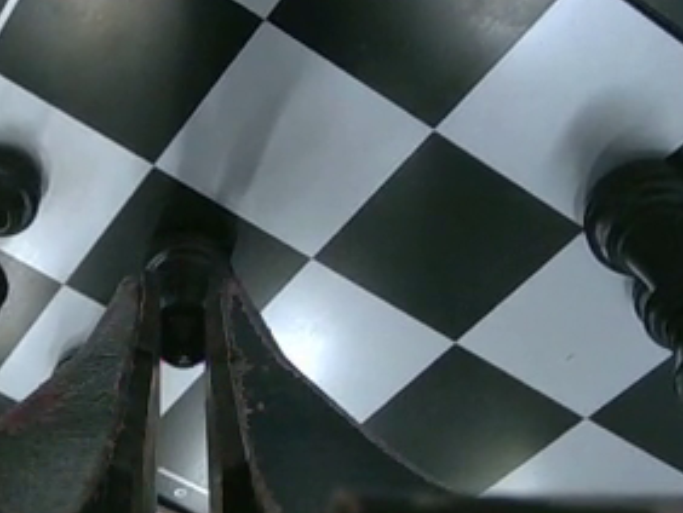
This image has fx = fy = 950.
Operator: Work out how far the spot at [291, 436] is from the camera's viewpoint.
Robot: 8.7 cm
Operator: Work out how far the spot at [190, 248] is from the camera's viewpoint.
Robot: 15.6 cm
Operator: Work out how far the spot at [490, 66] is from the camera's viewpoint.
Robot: 14.1 cm
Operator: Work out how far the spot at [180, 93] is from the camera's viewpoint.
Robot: 14.3 cm
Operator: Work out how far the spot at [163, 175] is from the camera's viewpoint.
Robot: 15.2 cm
